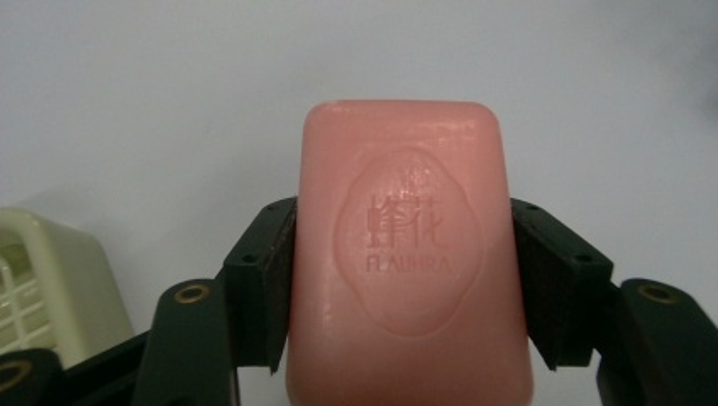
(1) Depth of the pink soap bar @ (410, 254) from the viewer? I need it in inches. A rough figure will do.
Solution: 3 in.
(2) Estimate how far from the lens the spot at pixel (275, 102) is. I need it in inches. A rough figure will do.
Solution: 8 in.
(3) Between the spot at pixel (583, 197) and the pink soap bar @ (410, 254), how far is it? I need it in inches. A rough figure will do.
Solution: 5 in.
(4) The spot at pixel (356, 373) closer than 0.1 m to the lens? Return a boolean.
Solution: True
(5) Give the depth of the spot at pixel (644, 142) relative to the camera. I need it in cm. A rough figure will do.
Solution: 19 cm.
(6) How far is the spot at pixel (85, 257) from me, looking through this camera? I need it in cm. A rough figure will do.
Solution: 14 cm.
